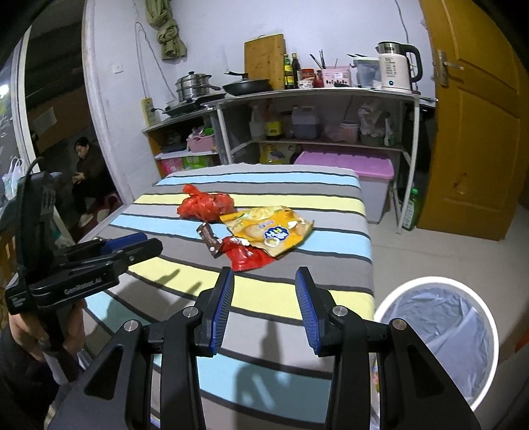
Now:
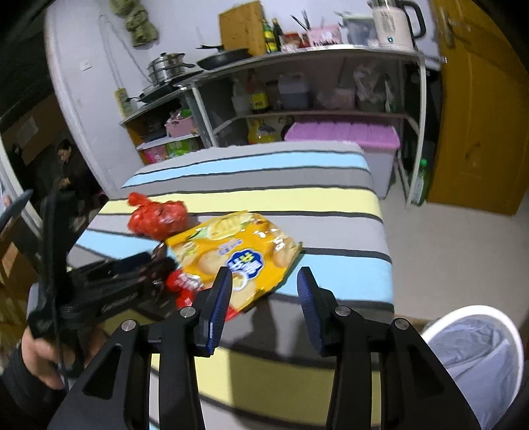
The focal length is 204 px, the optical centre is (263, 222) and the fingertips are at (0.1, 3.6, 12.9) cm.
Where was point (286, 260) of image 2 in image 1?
[303, 232]
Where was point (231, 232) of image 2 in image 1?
[267, 216]
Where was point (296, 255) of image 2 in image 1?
[310, 229]
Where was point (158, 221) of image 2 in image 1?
[212, 204]
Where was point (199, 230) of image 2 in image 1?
[243, 213]
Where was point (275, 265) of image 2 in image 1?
[296, 235]
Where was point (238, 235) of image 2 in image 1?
[271, 217]
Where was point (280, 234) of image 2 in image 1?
[299, 218]
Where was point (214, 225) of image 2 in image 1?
[254, 211]
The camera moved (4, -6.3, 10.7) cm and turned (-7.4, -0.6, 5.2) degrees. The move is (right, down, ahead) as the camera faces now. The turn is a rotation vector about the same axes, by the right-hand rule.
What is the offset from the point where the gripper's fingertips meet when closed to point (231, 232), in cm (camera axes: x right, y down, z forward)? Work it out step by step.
Same point in image 1: (267, 216)
Lens distortion: small
Corrected for the turn = (267, 216) rotated by (7.4, 0.6, -5.2) degrees = (267, 189)
Parallax in y = 189 - 232 = -43 px
Pixels from centre = 189 - 222 = -33 px
Depth = (focal length * move down - pixels from centre * move ahead) / parallax = (204 * (-6.3) - (-33) * 10.7) / (-43) = (-1285.2 - (-353.1)) / (-43) = -932.1 / (-43) = 21.7 cm
Right of the camera = (x - centre x) * depth / focal length = (231 - 263) * 21.7 / 204 = -3.4 cm
Down from the camera = (y - centre y) * depth / focal length = (232 - 222) * 21.7 / 204 = 1.1 cm
Offset = (right, down, depth) - fingertips = (-3.4, 1.1, 21.7) - (0.1, 3.6, 12.9) = (-3.5, -2.5, 8.8) cm
Between the fingers? no
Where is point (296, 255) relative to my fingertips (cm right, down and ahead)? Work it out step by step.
Same point in image 1: (310, 229)
Lens distortion: small
Corrected for the turn = (310, 229) rotated by (7.4, 0.6, -5.2) degrees = (312, 198)
Parallax in y = 198 - 255 = -57 px
Pixels from centre = 198 - 222 = -24 px
Depth = (focal length * move down - pixels from centre * move ahead) / parallax = (204 * (-6.3) - (-24) * 10.7) / (-57) = (-1285.2 - (-256.8)) / (-57) = -1028.4 / (-57) = 18.0 cm
Right of the camera = (x - centre x) * depth / focal length = (296 - 263) * 18.0 / 204 = 2.9 cm
Down from the camera = (y - centre y) * depth / focal length = (255 - 222) * 18.0 / 204 = 2.9 cm
Offset = (right, down, depth) - fingertips = (2.9, 2.9, 18.0) - (0.1, 3.6, 12.9) = (2.8, -0.7, 5.1) cm
Between the fingers? no
